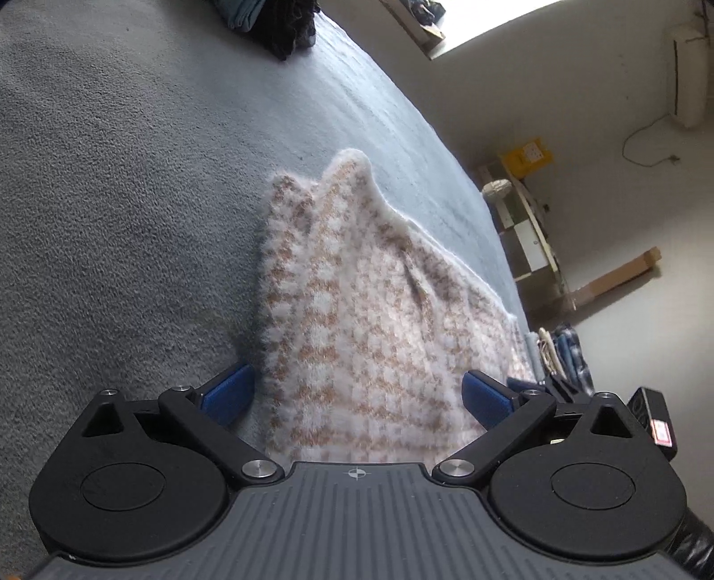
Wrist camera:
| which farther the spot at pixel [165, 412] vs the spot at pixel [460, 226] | the spot at pixel [460, 226] |
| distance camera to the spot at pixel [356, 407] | 5.2 in |
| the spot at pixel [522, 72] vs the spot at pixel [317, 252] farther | the spot at pixel [522, 72] |
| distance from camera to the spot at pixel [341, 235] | 6.1 in |
